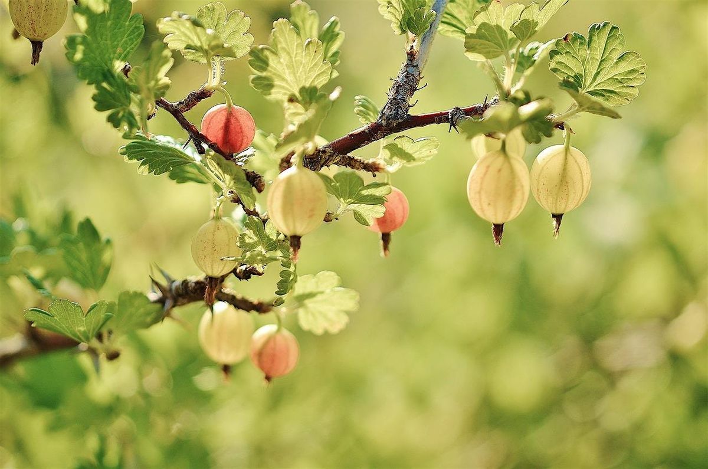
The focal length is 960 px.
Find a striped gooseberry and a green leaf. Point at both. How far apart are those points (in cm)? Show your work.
Striped gooseberry: at (498, 189), depth ≈ 24.6 cm
Green leaf: at (598, 65), depth ≈ 25.0 cm
Gap in the image plane ≈ 4.2 cm
Depth gap = 25.0 - 24.6 = 0.4 cm
Straight-line distance = √(gap in the image plane² + depth gap²) = √(4.2² + 0.4²) = 4.2 cm
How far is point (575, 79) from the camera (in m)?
0.25
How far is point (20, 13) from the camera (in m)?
0.25
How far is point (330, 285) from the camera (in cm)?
31.3
